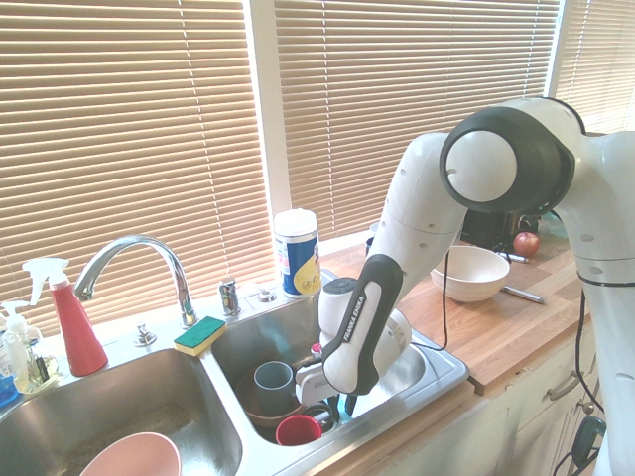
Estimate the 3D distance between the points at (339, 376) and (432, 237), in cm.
26.1
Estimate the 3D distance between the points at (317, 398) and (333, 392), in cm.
3.7
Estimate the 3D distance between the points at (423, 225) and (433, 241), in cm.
2.6
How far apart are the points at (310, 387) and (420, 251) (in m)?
0.39
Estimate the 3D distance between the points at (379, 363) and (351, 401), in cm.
27.7
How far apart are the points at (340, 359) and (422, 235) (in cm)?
23.2
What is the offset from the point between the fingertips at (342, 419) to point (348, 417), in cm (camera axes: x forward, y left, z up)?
-1.1, -1.2, 0.9
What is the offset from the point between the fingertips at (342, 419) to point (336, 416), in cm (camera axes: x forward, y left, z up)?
-2.9, 1.5, 2.2
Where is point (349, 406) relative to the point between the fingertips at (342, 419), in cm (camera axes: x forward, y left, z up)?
-2.4, -1.3, 4.1
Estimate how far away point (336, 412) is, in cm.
83.4
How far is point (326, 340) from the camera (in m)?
0.74
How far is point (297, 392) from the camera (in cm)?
77.7
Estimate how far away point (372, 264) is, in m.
0.55
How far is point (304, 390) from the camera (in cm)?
76.4
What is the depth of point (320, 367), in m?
0.78
